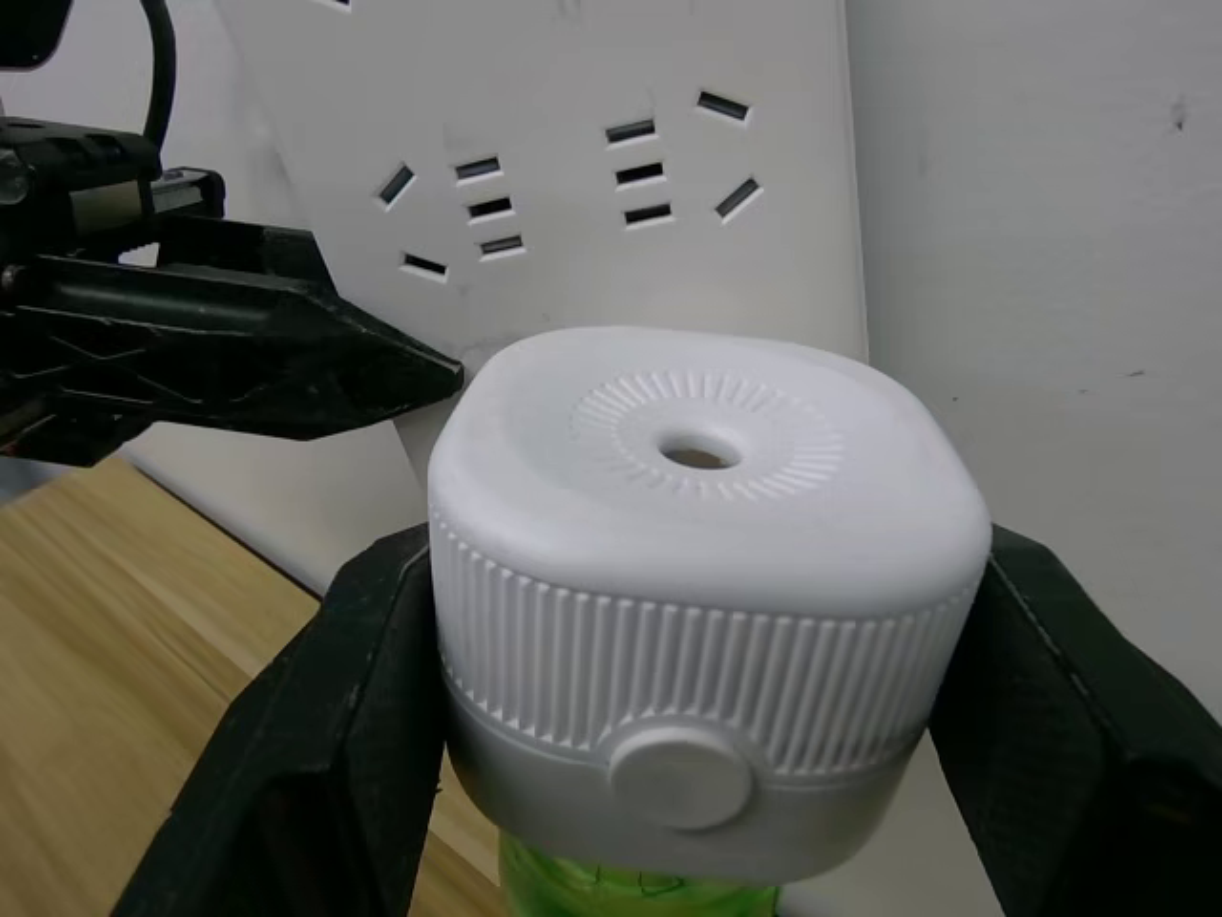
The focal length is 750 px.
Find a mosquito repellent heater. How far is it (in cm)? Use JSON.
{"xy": [705, 554], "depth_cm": 6.2}
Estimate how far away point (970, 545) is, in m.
0.068
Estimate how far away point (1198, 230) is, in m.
0.127
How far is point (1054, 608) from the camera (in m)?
0.070
